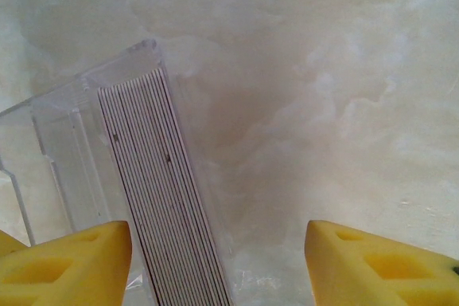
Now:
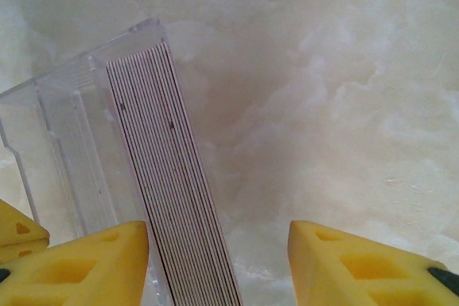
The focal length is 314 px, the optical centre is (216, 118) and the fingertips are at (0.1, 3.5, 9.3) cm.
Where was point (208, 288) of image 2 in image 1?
out of view
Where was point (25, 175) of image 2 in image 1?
[23, 195]
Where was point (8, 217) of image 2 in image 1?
[0, 244]
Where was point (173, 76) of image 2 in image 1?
[168, 102]
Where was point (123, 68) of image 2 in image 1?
[116, 97]
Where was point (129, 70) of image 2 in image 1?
[122, 99]
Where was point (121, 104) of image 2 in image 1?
[114, 135]
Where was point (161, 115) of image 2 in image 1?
[155, 143]
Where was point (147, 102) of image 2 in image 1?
[141, 131]
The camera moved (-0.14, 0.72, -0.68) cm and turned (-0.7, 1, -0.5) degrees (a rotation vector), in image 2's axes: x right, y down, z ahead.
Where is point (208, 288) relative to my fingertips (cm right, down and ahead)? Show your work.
Same point in image 1: out of view, so can't triangulate
Estimated depth ≈ 8.9 cm
Right of the camera = (x − centre x) × depth ÷ focal length = (208 − 216) × 8.9 ÷ 314 = -0.2 cm
Down from the camera = (y − centre y) × depth ÷ focal length = (288 − 118) × 8.9 ÷ 314 = 4.8 cm
From the fingertips = (right, down, depth) − fingertips = (-0.2, 4.8, 8.9) − (0.1, 3.5, 9.3) = (-0.3, 1.3, -0.4) cm
If I closed now, would that point be between the fingertips? maybe
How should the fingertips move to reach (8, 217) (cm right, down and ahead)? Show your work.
Same point in image 1: (0, 244)
Lens distortion: small
Without the rotation = (0, 244) rotated by (0.7, -1, 0.5) degrees = (-8, 239)
Disparity in y = 239 − 217 = 22 px
Pixels from centre = 239 − 118 = 121 px
Depth = (focal length × move down − pixels from centre × move ahead) ÷ disparity = (314 × 0.72 − 121 × (-0.68)) ÷ 22 = (226.08 − (-82.28)) ÷ 22 = 308.36 ÷ 22 = 14.0 cm
Right of the camera ≈ -9.4 cm
Down from the camera ≈ 4.5 cm
From the fingertips = (right, down, depth) − fingertips = (-9.4, 4.5, 14.0) − (0.1, 3.5, 9.3) = (-9.5, 1.0, 4.7) cm
If I closed now, would that point be between the fingertips? no
